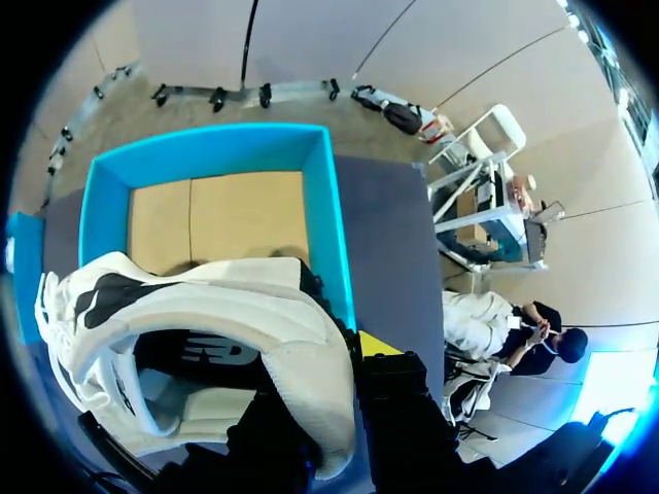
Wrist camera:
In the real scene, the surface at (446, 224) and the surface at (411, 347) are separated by 0.898 meters, point to point.
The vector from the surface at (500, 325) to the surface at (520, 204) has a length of 0.663 meters.
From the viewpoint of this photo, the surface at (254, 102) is 1.103 meters away.
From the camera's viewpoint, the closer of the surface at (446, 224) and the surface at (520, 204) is the surface at (520, 204).
